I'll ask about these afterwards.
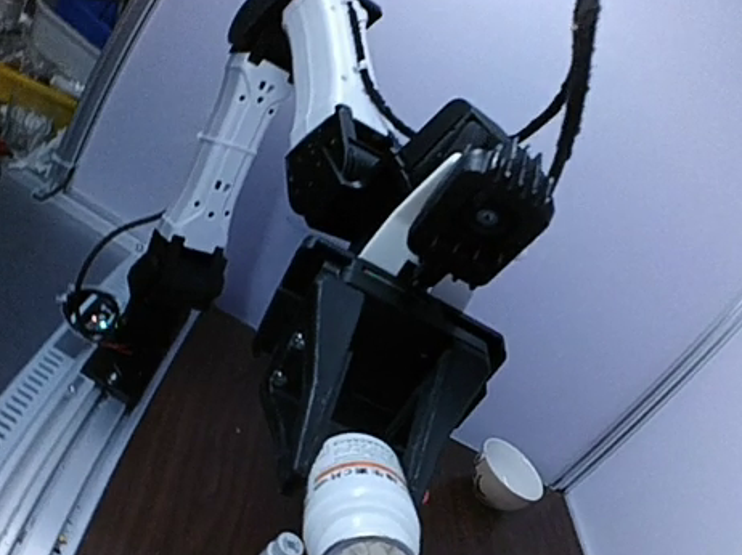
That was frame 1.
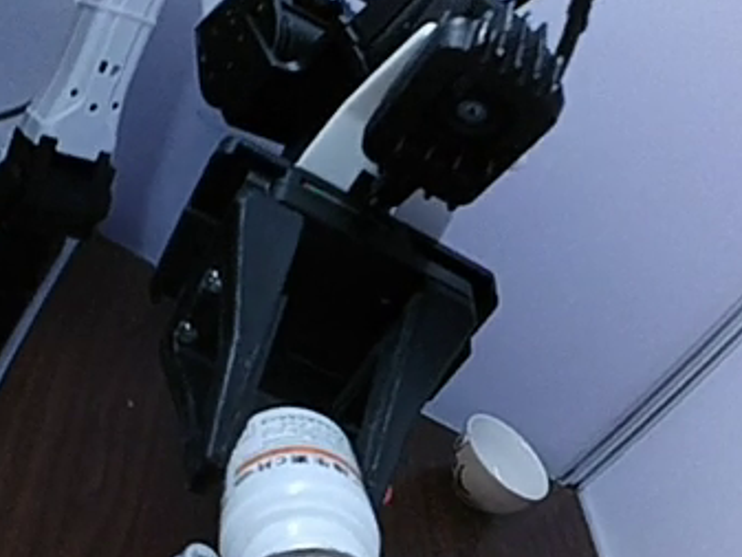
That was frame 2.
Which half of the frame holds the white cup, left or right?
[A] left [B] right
B
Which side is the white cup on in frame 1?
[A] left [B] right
B
